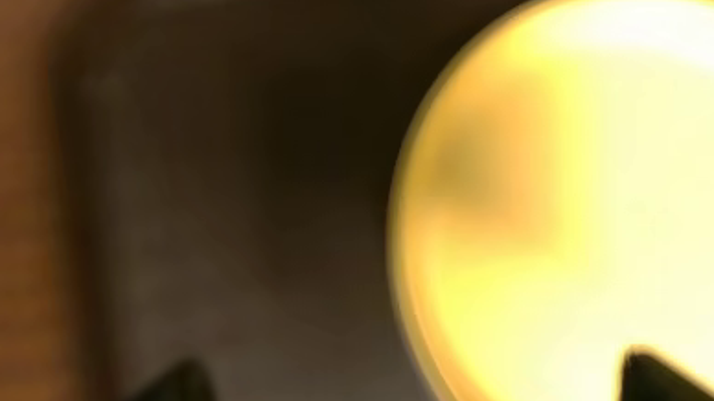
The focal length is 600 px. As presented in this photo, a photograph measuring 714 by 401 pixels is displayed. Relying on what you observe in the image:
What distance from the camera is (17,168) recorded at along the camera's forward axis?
0.23 m

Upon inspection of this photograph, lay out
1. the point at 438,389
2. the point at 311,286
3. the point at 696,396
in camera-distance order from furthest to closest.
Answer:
the point at 311,286, the point at 438,389, the point at 696,396

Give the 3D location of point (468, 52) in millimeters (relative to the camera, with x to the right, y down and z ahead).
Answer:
(44, -58, 228)

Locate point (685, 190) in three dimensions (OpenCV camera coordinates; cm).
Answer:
(12.5, -0.4, 21.8)

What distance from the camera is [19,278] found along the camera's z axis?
0.22 meters

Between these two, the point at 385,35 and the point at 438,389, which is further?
the point at 385,35

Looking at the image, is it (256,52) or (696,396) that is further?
(256,52)

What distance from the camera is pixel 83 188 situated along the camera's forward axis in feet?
0.73

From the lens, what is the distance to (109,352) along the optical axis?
214mm

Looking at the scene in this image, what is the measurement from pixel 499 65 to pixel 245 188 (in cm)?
10.3

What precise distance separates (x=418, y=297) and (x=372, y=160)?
53 millimetres

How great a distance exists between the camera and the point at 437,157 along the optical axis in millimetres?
211

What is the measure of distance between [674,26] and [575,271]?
101 mm

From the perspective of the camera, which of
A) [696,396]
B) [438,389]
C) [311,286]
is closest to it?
[696,396]

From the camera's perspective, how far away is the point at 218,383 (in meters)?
0.21

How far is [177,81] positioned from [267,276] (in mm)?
81

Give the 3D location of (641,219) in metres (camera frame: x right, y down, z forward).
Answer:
(0.107, 0.007, 0.217)

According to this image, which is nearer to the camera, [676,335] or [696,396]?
[696,396]

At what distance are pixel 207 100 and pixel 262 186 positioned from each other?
3.9 cm

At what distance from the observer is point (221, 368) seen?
21.2 centimetres

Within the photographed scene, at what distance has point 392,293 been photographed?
21.5cm

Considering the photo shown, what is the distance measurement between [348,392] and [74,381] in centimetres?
9.4

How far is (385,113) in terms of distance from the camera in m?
0.23
